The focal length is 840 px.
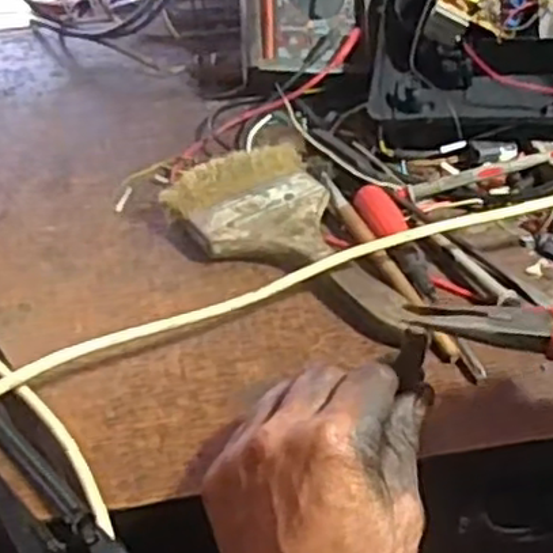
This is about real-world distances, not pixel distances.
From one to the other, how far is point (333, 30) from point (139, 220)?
0.779 feet

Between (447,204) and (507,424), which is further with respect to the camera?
(447,204)

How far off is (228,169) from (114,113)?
17.5 centimetres

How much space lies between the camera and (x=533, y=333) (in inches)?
13.39

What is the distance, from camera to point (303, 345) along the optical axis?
0.459 meters

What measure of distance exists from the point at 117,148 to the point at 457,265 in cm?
28.5

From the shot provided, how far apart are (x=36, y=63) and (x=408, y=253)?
17.83 inches

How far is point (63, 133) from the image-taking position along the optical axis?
2.177 feet

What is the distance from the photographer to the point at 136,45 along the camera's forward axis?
0.787 m

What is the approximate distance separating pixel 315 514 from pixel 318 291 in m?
0.186

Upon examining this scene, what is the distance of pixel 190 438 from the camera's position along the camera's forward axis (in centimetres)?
40.9

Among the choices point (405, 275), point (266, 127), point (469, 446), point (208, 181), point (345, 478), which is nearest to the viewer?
point (345, 478)

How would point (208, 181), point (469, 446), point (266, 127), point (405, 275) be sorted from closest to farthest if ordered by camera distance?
point (469, 446) < point (405, 275) < point (208, 181) < point (266, 127)

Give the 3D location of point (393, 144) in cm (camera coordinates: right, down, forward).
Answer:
(8.5, -9.5, 60.3)

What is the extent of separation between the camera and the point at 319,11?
0.679 meters

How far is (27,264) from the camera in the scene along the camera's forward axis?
1.728 feet

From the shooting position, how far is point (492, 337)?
345 millimetres

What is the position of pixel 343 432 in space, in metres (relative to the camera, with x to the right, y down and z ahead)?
(0.026, 0.061, 0.329)

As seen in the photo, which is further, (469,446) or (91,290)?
(91,290)

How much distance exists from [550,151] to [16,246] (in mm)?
357

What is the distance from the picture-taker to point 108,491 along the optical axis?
0.386 meters

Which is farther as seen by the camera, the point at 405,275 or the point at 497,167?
the point at 497,167

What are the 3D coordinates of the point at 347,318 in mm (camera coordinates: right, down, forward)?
(40, 24, 472)
